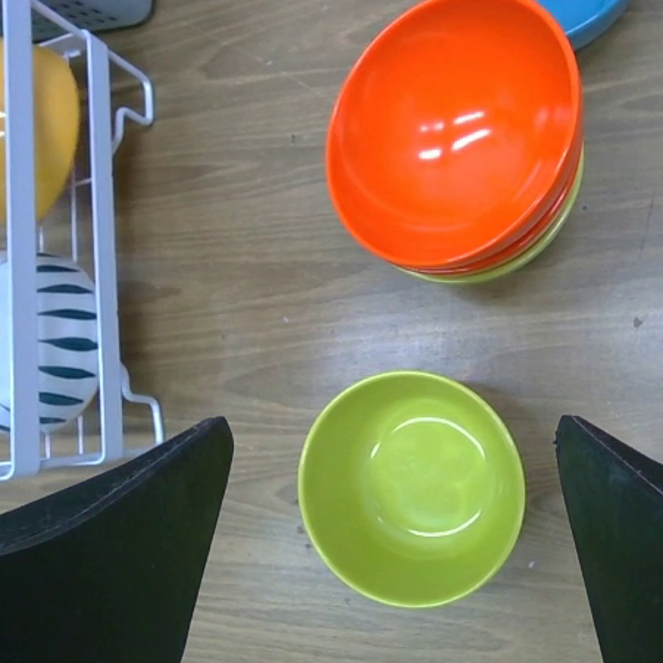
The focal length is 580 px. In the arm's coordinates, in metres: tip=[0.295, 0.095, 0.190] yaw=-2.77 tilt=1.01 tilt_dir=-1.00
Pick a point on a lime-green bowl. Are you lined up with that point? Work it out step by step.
Lime-green bowl: pixel (412, 478)
Where the gripper would land, going straight down: (486, 424)
Error right in the picture ≈ -0.047 m
Error up in the picture ≈ -0.030 m
Picture right, in the arm's axes = (cos(yaw), sin(yaw)) = (cos(-2.77), sin(-2.77)) = (-0.932, -0.363)
Picture up, in the arm's axes = (-sin(yaw), cos(yaw)) = (0.363, -0.932)
Move = error right × picture right + error up × picture up = -0.047 × (-0.932, -0.363) + (-0.030) × (0.363, -0.932) = (0.033, 0.045) m
Goal = tip + move = (0.295, 0.095) + (0.033, 0.045) = (0.328, 0.140) m
Length of the move = √(0.033² + 0.045²) = 0.056 m
Lined up (within 0.02 m)? 0.056 ≥ 0.02, so no
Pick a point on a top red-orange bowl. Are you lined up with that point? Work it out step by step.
Top red-orange bowl: pixel (454, 128)
Where the gripper would land, going straight down: (486, 424)
Error right in the picture ≈ -0.002 m
Error up in the picture ≈ 0.129 m
Picture right, in the arm's axes = (cos(yaw), sin(yaw)) = (cos(-2.77), sin(-2.77)) = (-0.932, -0.363)
Picture up, in the arm's axes = (-sin(yaw), cos(yaw)) = (0.363, -0.932)
Move = error right × picture right + error up × picture up = -0.002 × (-0.932, -0.363) + 0.129 × (0.363, -0.932) = (0.049, -0.120) m
Goal = tip + move = (0.295, 0.095) + (0.049, -0.120) = (0.344, -0.025) m
Length of the move = √(0.049² + (-0.120)²) = 0.130 m
Lined up (within 0.02 m)? 0.130 ≥ 0.02, so no
